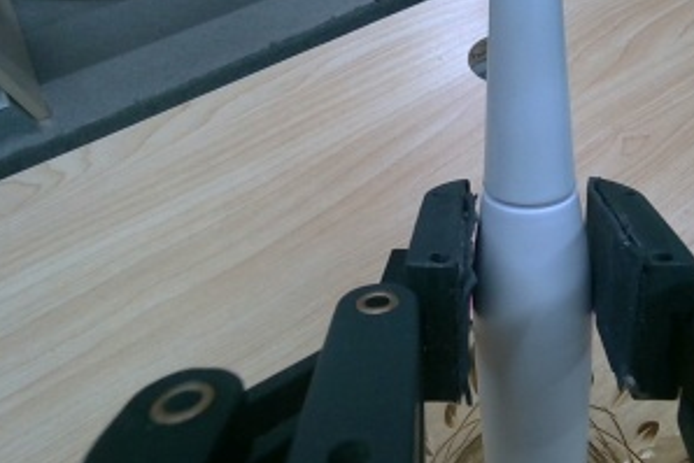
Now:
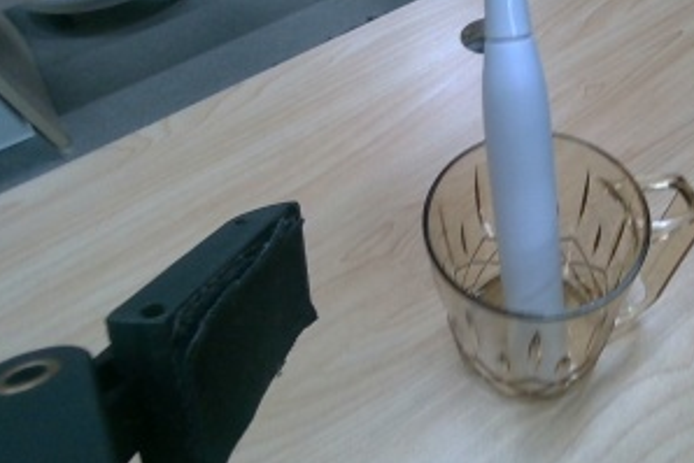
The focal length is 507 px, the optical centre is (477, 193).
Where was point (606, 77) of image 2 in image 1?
[651, 127]
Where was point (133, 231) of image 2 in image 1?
[19, 309]
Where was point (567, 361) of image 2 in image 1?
out of view
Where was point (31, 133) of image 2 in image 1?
[6, 103]
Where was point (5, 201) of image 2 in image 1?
out of view
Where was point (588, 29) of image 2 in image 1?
[628, 57]
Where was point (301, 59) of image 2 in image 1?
[269, 74]
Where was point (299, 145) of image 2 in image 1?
[251, 196]
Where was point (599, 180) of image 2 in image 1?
hidden
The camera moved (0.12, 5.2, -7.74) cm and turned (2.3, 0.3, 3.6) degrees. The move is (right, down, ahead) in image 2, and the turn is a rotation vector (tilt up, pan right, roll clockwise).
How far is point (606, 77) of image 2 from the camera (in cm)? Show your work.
In image 1: (651, 127)
Lens distortion: small
Corrected for the turn = (651, 127) rotated by (-2.3, -0.3, -3.6) degrees = (643, 137)
Parallax in y = 137 − 77 = 60 px
Pixels from centre = 137 − 193 = -56 px
Depth = (focal length × move down − pixels from centre × move ahead) ÷ parallax = (507 × 5.2 − (-56) × (-7.74)) ÷ 60 = (2636.4 − 433.44) ÷ 60 = 2202.96 ÷ 60 = 36.7 cm
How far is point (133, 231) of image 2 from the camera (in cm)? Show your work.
In image 1: (19, 309)
Lens distortion: small
Corrected for the turn = (19, 309) rotated by (-2.3, -0.3, -3.6) degrees = (18, 360)
Parallax in y = 360 − 231 = 129 px
Pixels from centre = 360 − 193 = 167 px
Depth = (focal length × move down − pixels from centre × move ahead) ÷ parallax = (507 × 5.2 − 167 × (-7.74)) ÷ 129 = (2636.4 − (-1292.58)) ÷ 129 = 3928.98 ÷ 129 = 30.5 cm
